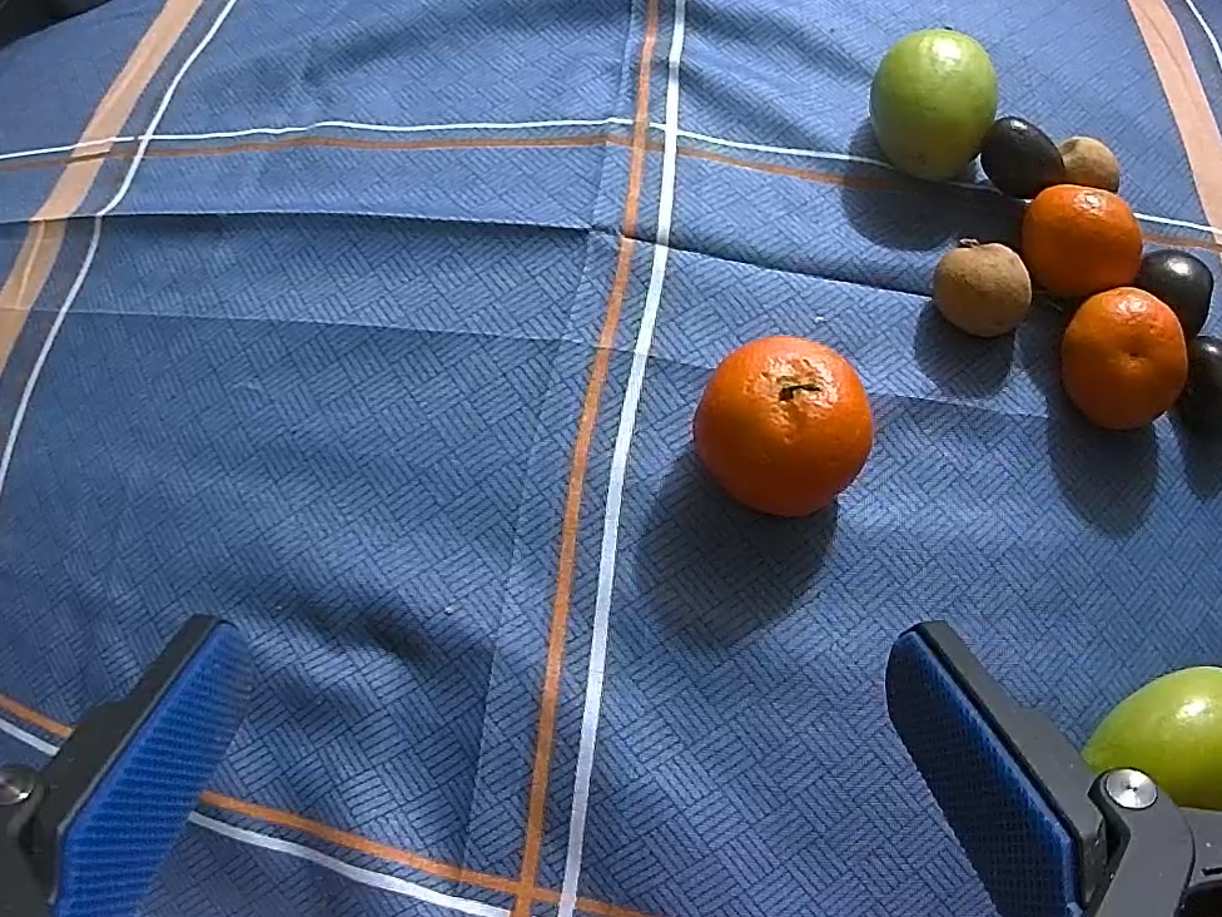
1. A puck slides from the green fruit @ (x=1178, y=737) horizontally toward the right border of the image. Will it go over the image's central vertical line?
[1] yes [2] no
2
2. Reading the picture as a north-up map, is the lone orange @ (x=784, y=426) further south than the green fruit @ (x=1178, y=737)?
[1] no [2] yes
1
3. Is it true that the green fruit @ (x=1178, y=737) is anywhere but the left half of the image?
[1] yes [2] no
1
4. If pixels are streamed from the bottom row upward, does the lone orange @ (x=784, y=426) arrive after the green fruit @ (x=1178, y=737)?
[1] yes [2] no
1
